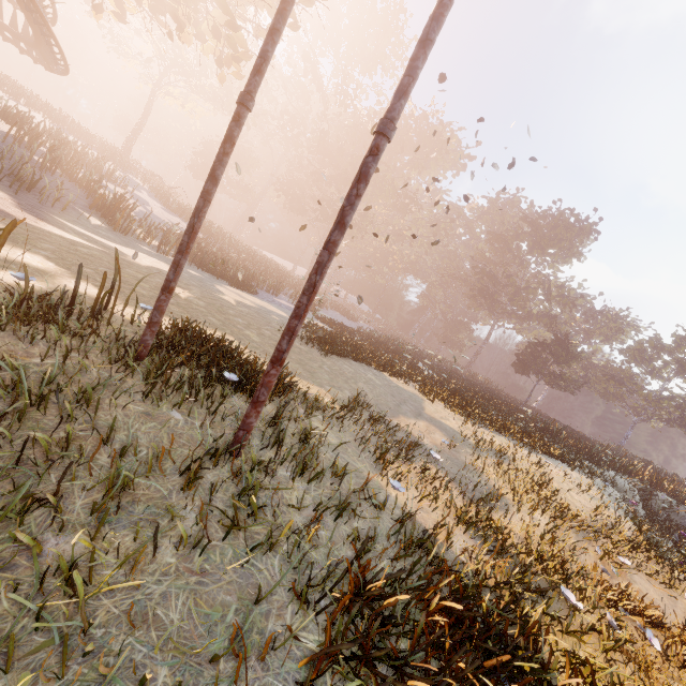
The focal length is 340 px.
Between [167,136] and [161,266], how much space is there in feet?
202

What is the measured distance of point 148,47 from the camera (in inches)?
1676

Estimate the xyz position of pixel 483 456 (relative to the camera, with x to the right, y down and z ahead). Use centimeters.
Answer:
(435, 349, 1058)

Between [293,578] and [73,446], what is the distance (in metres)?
2.20

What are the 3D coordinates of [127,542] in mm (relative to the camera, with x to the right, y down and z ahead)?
(-1557, 1441, 2473)

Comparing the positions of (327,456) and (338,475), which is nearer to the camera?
(338,475)

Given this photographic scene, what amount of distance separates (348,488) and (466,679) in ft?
7.04

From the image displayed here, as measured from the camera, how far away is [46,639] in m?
1.87

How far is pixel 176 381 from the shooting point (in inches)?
168

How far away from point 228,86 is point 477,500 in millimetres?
43752

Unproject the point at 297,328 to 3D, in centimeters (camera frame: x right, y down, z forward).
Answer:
(-49, -16, 368)

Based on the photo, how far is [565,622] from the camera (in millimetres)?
4438

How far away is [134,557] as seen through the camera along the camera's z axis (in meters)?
2.40

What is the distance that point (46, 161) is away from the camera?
50.3 ft

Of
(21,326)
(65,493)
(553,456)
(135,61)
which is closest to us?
(65,493)

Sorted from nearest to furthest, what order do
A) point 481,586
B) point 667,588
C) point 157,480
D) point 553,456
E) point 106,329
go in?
point 157,480 < point 481,586 < point 106,329 < point 667,588 < point 553,456

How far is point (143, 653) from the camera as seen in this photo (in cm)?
195

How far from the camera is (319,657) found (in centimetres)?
213

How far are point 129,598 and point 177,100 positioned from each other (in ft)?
178

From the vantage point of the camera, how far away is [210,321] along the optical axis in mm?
9375

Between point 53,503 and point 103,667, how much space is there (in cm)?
112

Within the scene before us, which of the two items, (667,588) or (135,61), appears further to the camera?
(135,61)

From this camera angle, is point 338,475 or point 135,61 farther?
point 135,61
